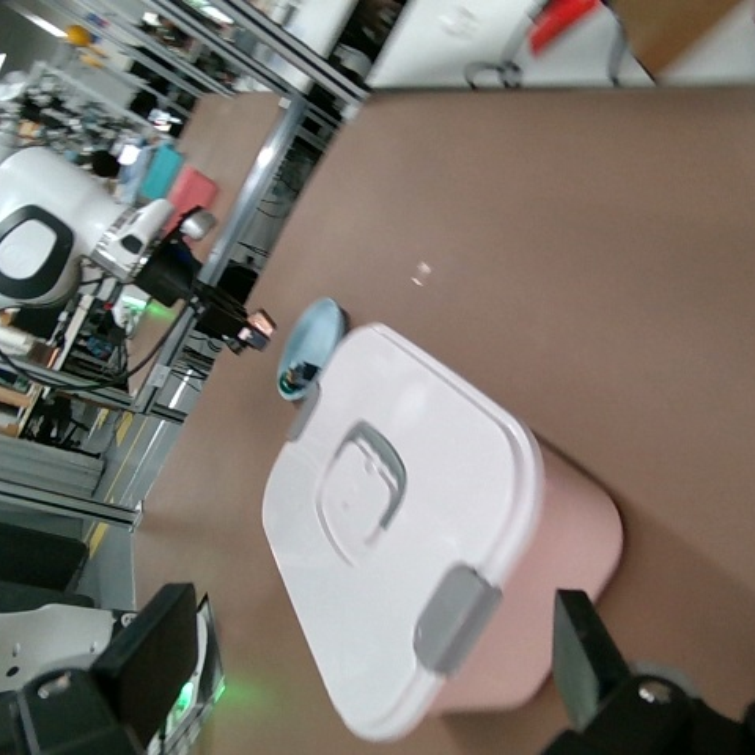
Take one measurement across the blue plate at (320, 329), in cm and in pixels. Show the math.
Real size ~ 18.2 cm
Edge pixels: (281, 394), (335, 302)
Size in the image = sqrt((335 - 281)**2 + (394 - 302)**2) = 107 px
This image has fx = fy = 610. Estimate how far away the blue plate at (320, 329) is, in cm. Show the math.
Distance from the camera = focal length * real size / size in the image = 610 * 18.2 / 107 = 103.8 cm
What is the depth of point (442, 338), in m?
0.764
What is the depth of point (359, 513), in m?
0.474
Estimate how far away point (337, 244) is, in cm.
115.6
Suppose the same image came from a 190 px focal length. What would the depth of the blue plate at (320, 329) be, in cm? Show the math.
Distance from the camera = focal length * real size / size in the image = 190 * 18.2 / 107 = 32.3 cm
